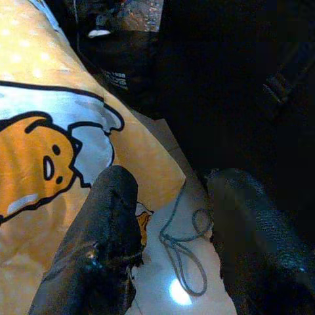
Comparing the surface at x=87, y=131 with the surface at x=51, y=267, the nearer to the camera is the surface at x=51, y=267.
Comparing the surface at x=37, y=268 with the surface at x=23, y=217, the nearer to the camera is the surface at x=23, y=217.
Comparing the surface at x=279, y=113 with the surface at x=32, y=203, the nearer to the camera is the surface at x=32, y=203.
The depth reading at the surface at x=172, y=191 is 52.8 cm.
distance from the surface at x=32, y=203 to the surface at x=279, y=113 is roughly 46.1 cm
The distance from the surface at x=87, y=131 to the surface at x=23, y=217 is 12.3 cm.
